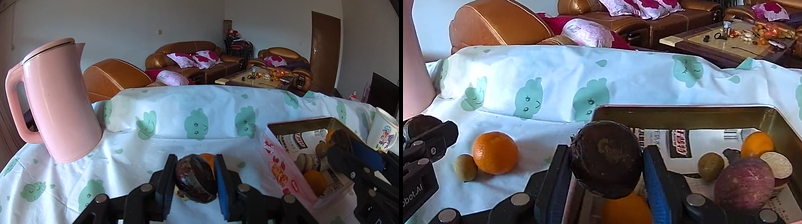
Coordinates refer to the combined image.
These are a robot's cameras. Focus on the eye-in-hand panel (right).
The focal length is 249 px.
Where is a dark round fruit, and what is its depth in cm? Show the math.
Position in the image: (607, 159)
Endpoints: (603, 197), (609, 121)
Apparent span = sqrt((609 - 603)**2 + (197 - 121)**2) = 76 px
Actual span ~ 3.7 cm
Depth = focal length * actual span / apparent span = 249 * 3.7 / 76 = 12.1 cm
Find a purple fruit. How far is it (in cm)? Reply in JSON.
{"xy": [743, 185], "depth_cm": 14.3}
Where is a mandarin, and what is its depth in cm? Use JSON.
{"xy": [495, 153], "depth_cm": 21.0}
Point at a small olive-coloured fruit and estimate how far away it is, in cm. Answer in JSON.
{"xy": [466, 167], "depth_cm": 20.7}
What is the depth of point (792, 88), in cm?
24.9
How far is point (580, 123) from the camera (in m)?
0.28
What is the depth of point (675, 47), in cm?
160.5
